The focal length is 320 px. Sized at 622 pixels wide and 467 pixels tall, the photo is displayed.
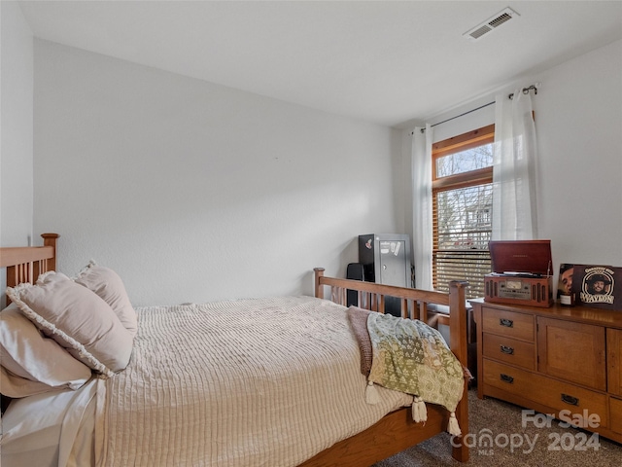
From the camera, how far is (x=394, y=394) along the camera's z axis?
1349mm

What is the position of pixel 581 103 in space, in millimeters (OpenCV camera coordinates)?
(1903, -912, 2227)

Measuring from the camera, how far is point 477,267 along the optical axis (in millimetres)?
2893

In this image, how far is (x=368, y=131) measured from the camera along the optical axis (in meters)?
3.45

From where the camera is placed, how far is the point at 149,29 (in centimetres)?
193

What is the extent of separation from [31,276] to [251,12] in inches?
71.0

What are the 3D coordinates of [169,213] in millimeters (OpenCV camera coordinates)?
(-1058, -149, 2369)

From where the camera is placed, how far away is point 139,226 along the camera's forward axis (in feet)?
7.43

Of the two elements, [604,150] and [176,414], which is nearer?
[176,414]

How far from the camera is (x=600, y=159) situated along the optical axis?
2.14 m

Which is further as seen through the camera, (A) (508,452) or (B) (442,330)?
(B) (442,330)

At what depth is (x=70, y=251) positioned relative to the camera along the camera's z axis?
81.3 inches

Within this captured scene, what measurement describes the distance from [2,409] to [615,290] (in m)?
2.96

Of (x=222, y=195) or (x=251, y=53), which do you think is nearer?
(x=251, y=53)

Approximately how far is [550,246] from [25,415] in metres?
2.75

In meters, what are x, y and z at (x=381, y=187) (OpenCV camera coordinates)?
(0.79, -0.52, 3.54)

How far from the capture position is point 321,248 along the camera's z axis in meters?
3.07

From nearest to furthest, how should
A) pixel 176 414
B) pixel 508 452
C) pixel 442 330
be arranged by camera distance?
pixel 176 414 → pixel 508 452 → pixel 442 330

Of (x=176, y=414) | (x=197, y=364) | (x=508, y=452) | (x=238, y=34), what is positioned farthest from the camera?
(x=238, y=34)

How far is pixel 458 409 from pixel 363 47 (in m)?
2.21

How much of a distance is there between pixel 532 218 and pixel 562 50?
117 centimetres

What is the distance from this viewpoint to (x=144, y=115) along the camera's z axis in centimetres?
231

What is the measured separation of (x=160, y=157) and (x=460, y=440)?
8.37 ft
